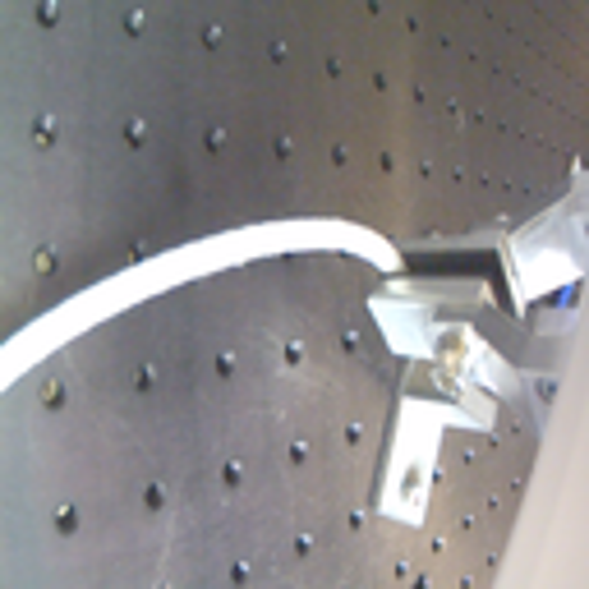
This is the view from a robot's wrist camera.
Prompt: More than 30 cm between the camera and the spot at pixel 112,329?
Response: Nope

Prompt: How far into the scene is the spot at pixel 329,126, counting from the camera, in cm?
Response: 16.5 cm

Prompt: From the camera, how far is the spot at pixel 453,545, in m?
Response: 0.205 m

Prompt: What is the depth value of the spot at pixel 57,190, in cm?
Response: 11.1 cm

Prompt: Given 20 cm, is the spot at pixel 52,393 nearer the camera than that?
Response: Yep

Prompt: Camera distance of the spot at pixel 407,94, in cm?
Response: 19.2 cm

